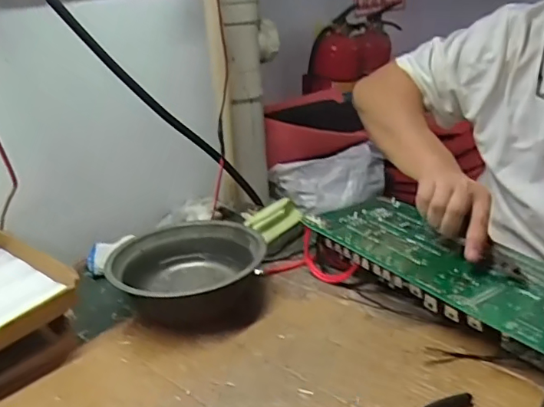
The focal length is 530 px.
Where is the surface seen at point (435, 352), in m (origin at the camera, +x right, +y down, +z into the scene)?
(0.162, 0.148, 0.531)

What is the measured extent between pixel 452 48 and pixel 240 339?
494 mm

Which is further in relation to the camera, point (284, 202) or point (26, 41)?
point (284, 202)

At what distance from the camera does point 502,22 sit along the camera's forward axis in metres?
0.71

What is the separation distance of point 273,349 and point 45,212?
397 mm

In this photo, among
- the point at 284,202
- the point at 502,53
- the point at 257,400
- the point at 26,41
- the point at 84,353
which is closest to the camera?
the point at 257,400

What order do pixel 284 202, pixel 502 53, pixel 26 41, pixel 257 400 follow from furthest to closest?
pixel 284 202 → pixel 502 53 → pixel 26 41 → pixel 257 400

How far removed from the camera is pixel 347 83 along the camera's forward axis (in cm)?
139.7

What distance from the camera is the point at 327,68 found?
1.39 metres

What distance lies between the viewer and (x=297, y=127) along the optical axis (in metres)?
1.18

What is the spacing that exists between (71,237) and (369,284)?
43.2 centimetres

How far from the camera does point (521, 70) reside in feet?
2.29

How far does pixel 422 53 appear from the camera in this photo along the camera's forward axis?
0.80m

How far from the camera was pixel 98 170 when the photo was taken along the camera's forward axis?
2.536 ft

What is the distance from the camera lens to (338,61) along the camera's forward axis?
4.457 ft

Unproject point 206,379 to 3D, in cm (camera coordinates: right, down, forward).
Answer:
(-6.6, 17.4, 52.8)

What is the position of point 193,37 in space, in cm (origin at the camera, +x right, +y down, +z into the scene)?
(-12.3, -26.2, 82.3)

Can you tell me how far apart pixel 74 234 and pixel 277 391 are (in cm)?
41.7

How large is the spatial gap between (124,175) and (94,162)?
0.177 feet

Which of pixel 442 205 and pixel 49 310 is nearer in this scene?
pixel 49 310

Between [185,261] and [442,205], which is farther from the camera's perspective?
[185,261]

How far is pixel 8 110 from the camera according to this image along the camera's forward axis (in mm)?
676

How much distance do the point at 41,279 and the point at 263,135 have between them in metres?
0.66
